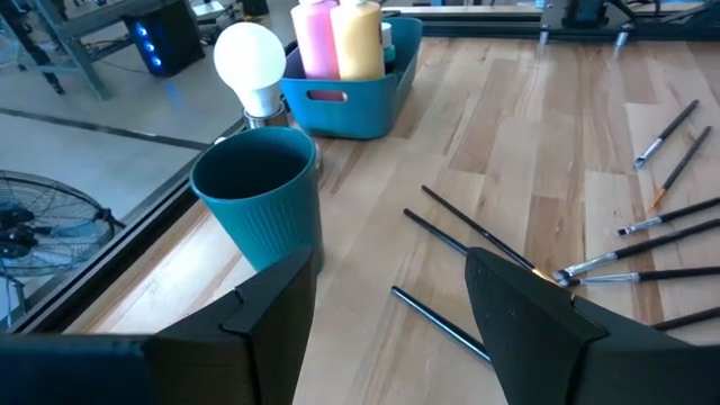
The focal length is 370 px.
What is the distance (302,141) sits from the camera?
24.9 centimetres

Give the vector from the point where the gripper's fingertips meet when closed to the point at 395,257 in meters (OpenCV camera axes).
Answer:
(0.017, 0.023, 0.187)

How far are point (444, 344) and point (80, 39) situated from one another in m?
3.888

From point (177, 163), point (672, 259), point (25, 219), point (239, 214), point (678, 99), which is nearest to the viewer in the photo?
point (239, 214)

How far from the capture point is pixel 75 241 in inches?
51.76

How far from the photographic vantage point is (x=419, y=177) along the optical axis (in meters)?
0.368

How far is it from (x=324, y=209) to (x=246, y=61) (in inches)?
5.69

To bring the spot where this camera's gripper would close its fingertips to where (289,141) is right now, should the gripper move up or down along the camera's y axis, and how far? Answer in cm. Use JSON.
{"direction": "up", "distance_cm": 6.5}

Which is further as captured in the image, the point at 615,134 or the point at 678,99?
the point at 678,99

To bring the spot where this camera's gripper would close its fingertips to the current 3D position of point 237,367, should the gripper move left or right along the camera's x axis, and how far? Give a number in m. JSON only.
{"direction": "left", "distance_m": 0.029}

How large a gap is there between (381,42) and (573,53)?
34.3 centimetres

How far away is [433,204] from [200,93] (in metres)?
2.916

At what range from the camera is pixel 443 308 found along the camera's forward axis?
25.7 centimetres

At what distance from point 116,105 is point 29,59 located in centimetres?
118.0

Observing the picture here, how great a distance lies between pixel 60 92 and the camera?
3.154 metres

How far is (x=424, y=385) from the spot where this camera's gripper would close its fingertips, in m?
0.145

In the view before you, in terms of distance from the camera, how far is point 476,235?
0.302 metres

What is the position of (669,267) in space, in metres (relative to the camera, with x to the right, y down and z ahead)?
(0.222, 0.045, 0.260)

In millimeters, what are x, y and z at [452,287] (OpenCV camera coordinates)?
(67, 61, 269)

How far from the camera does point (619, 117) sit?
40.3cm

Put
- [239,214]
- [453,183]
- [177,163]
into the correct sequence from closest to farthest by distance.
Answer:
[239,214]
[453,183]
[177,163]

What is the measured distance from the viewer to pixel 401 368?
0.229 metres

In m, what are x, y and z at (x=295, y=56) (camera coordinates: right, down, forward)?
(-0.082, -0.182, 0.445)

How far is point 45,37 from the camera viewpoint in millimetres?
3218

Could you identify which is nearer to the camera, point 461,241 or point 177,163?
point 461,241

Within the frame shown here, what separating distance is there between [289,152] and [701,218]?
0.329 meters

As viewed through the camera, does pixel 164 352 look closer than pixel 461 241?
Yes
